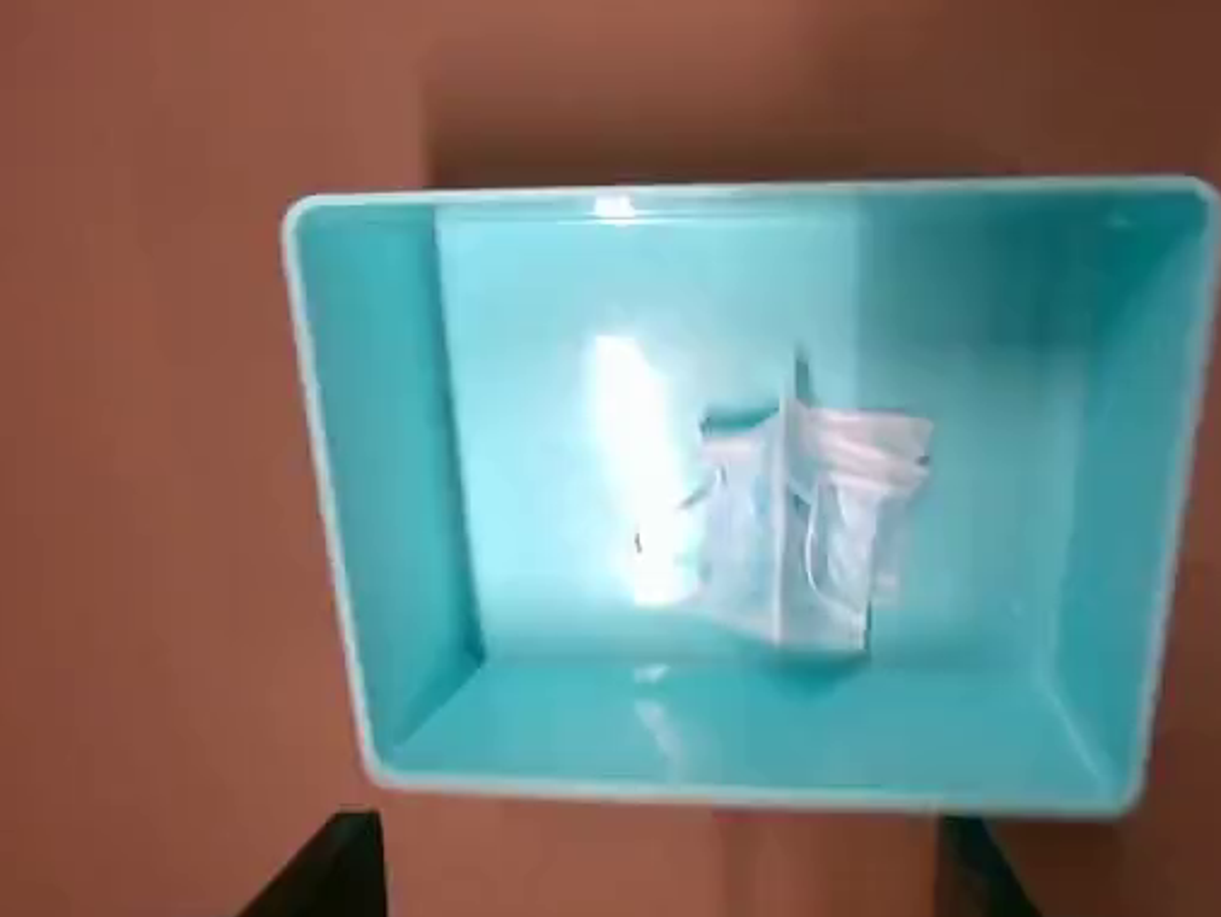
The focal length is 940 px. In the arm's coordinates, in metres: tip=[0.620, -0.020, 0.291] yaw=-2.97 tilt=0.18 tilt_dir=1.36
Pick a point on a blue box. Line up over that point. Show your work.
Blue box: pixel (380, 565)
Going straight down, the gripper lands at: (752, 448)
Offset right in the image ≈ -0.158 m
Offset up in the image ≈ -0.040 m
Image right, in the arm's axes = (cos(yaw), sin(yaw)) = (cos(-2.97), sin(-2.97)) = (-0.985, -0.171)
Image up, in the arm's axes = (-sin(yaw), cos(yaw)) = (0.171, -0.985)
Move = offset right × image right + offset up × image up = -0.158 × (-0.985, -0.171) + (-0.040) × (0.171, -0.985) = (0.149, 0.066) m
Goal = tip + move = (0.620, -0.020) + (0.149, 0.066) = (0.769, 0.046) m
Distance to move = √(0.149² + 0.066²) = 0.163 m
Lined up before moving (within 0.02 m)? 0.163 ≥ 0.02, so no
